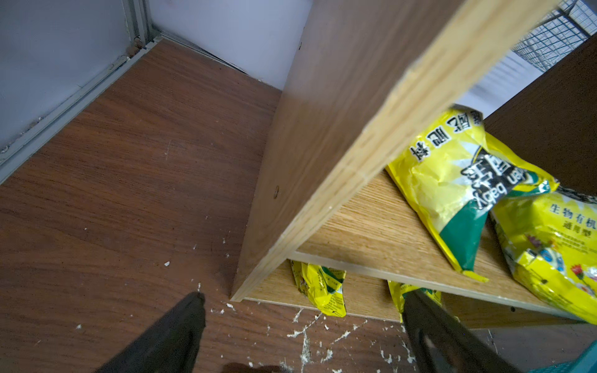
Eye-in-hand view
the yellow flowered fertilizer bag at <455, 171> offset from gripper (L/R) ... 9.4 cm right
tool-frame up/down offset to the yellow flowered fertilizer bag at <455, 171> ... 3.7 cm up
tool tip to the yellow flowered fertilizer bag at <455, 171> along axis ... 5.4 cm
